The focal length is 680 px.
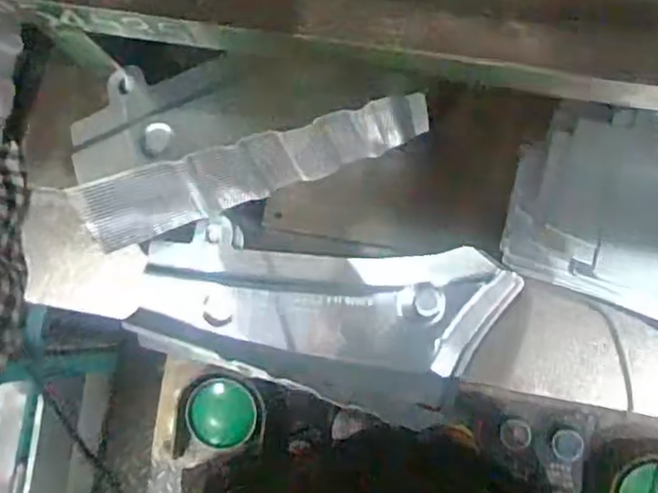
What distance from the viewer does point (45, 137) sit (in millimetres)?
628

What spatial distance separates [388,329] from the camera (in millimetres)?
579

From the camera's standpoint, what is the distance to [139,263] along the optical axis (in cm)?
62.3

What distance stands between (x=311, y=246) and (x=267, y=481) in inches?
9.69

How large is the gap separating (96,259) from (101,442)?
3.287 ft

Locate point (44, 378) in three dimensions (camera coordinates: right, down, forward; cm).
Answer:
(-47.4, 22.0, 113.9)

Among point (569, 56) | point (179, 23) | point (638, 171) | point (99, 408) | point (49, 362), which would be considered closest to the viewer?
point (569, 56)

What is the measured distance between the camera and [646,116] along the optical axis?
54.2 cm

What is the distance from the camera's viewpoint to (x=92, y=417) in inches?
57.14

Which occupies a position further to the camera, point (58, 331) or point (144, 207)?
point (58, 331)

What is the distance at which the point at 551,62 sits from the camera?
1.430 ft

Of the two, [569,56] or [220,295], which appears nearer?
[569,56]

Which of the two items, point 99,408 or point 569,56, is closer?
point 569,56

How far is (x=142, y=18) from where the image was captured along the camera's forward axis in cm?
47.2

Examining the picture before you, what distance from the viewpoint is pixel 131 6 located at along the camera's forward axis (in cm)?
47.3

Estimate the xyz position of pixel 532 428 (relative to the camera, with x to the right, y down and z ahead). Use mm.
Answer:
(197, 176, 660)

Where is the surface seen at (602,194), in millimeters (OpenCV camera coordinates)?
(216, -41, 536)

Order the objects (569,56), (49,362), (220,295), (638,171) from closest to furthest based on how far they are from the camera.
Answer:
(569,56)
(638,171)
(220,295)
(49,362)

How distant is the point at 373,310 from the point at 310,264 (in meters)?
0.067

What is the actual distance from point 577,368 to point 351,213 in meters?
0.245

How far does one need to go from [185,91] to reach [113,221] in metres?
0.125

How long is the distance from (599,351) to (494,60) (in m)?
0.296

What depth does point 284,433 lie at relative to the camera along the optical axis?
68.0cm
